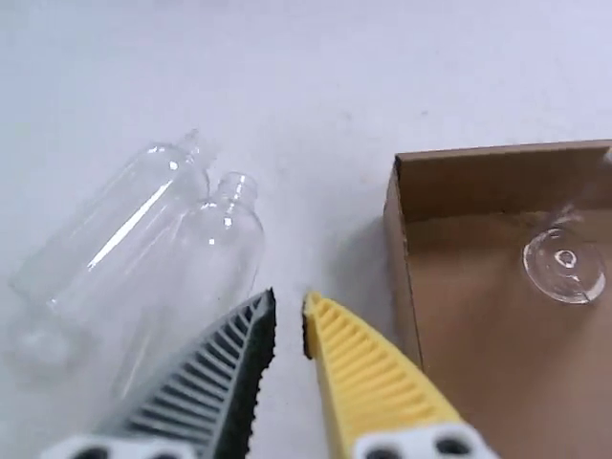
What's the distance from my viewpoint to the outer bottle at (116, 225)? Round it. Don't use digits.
Twenty-five centimetres
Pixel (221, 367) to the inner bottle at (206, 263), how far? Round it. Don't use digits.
Fifteen centimetres
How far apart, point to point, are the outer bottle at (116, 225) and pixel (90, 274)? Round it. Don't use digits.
Three centimetres
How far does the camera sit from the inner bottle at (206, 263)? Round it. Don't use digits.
Twenty-four centimetres
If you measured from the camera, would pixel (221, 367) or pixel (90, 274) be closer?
Pixel (221, 367)
